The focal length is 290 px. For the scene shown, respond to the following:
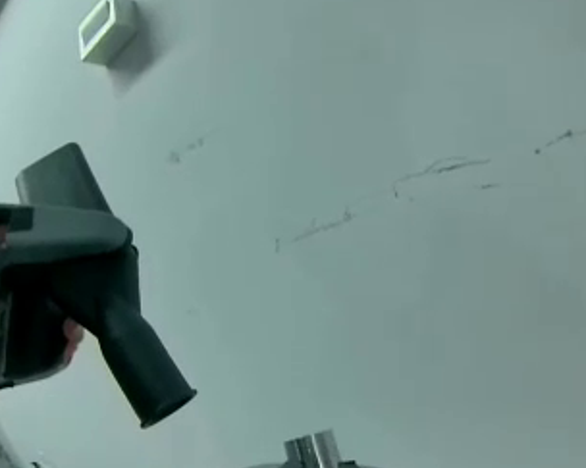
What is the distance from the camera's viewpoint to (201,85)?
0.352 m

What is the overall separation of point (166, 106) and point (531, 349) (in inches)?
19.80

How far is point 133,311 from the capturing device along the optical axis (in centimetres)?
16.7

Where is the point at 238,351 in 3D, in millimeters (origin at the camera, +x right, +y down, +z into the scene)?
(-73, 147, 347)

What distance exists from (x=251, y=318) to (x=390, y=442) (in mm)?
222

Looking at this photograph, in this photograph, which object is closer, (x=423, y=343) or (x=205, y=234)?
(x=423, y=343)

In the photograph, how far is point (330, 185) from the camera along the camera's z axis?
11.44 inches

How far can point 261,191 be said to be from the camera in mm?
323

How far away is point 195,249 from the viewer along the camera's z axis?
36.6cm

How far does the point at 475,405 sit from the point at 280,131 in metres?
0.350

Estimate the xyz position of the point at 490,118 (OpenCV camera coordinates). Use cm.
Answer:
(16.9, -11.1, 22.7)

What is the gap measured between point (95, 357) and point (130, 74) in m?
0.503

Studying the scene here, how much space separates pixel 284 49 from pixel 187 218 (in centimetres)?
22.4

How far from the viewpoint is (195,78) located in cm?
35.6

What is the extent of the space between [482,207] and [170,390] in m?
0.276

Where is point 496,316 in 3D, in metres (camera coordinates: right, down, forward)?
(0.188, 0.068, 0.223)

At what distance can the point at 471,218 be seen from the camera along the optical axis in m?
0.235

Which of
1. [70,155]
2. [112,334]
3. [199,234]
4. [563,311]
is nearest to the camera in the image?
[112,334]

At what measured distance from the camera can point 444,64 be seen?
242 millimetres

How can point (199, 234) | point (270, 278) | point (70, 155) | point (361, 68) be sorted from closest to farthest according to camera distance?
point (70, 155)
point (361, 68)
point (270, 278)
point (199, 234)

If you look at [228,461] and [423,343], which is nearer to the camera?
[423,343]

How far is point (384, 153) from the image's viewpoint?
268mm

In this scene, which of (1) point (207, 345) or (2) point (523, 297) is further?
(1) point (207, 345)
